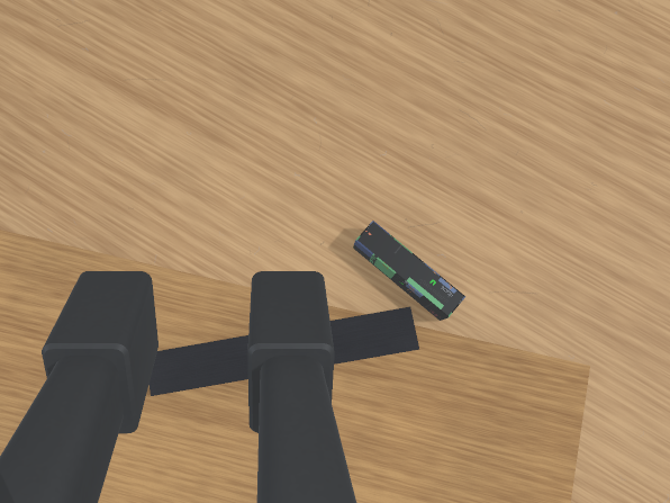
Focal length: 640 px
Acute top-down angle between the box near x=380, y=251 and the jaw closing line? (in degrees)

41

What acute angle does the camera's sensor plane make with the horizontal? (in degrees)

10

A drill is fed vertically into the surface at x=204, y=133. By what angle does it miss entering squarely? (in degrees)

0

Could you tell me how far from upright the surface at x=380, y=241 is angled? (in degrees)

90

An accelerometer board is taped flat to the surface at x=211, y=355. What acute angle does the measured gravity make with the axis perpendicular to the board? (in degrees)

0

